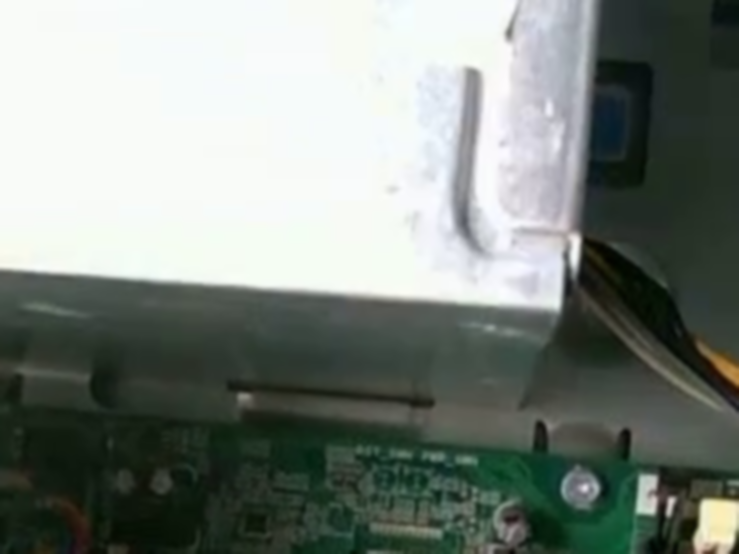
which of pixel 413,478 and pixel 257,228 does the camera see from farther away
pixel 413,478

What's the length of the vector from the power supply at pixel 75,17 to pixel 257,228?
2.0 centimeters

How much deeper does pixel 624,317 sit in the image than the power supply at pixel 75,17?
12.0 centimeters

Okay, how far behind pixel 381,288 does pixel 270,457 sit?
14.2 centimeters

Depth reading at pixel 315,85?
7.4 centimeters

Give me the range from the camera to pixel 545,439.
21.5 centimeters

